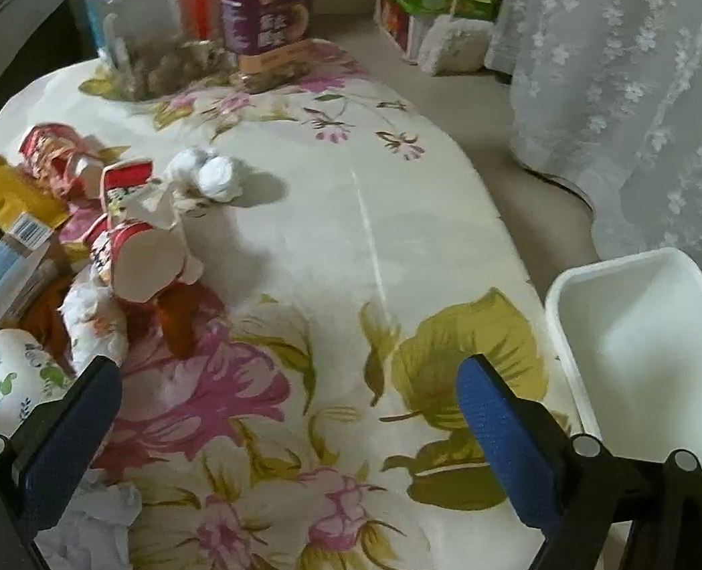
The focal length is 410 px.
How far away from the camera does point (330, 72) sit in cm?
41.4

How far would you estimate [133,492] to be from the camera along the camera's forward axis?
17.4cm

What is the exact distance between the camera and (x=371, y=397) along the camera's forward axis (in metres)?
0.23

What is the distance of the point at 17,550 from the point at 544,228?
0.75 m

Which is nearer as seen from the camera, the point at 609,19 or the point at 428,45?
the point at 609,19

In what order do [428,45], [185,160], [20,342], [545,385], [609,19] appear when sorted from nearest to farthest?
[20,342] < [545,385] < [185,160] < [609,19] < [428,45]

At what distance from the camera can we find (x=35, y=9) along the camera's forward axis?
1.887ft

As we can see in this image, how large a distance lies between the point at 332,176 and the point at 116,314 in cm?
19.4

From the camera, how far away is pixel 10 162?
0.984 feet

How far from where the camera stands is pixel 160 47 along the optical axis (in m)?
0.34

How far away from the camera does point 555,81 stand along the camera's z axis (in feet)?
1.86

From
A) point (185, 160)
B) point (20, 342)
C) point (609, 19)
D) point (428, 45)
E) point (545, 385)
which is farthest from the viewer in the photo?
point (428, 45)

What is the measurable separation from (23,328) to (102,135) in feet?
0.71

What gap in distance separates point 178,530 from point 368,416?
0.12m

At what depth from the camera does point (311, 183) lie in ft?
1.03

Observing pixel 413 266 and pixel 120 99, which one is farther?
pixel 120 99

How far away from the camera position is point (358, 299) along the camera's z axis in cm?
26.3

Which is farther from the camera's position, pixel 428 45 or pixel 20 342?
pixel 428 45

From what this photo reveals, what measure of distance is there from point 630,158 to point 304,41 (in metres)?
0.54

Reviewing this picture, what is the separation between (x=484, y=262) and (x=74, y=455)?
0.27m

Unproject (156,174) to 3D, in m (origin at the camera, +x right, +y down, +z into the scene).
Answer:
(-0.159, -0.089, 0.303)

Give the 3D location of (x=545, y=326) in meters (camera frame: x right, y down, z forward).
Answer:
(0.136, 0.031, 0.264)

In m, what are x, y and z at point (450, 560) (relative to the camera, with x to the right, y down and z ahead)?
(0.058, 0.147, 0.181)
